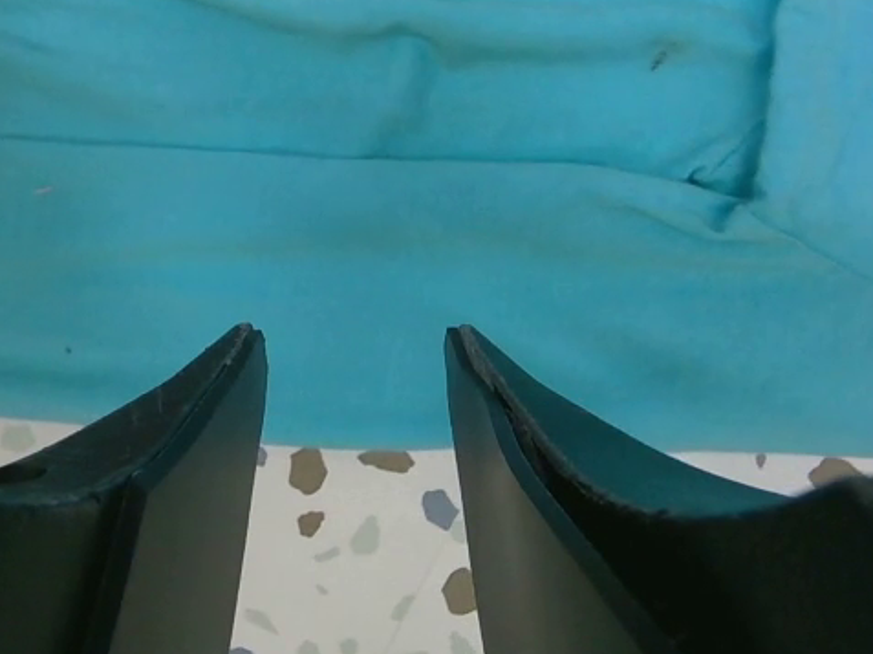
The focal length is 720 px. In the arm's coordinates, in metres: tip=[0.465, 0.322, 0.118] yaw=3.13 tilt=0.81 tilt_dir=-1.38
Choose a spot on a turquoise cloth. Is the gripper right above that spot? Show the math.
Turquoise cloth: pixel (577, 94)
Where the gripper would land: (412, 278)
Gap right in the picture: about 0.051 m
Gap up in the picture: about 0.060 m
Picture right, in the arm's axes = (cos(yaw), sin(yaw)) = (cos(3.13), sin(3.13)) = (-1.000, 0.012)
Picture up, in the arm's axes = (-sin(yaw), cos(yaw)) = (-0.012, -1.000)
Move = gap right * picture right + gap up * picture up = 0.051 * (-1.000, 0.012) + 0.060 * (-0.012, -1.000) = (-0.052, -0.059) m
Goal = tip + move = (0.465, 0.322) + (-0.052, -0.059) = (0.413, 0.263) m
Length of the move = sqrt((-0.052)^2 + (-0.059)^2) = 0.079 m
Lined up (within 0.02 m)? 0.079 >= 0.02, so no
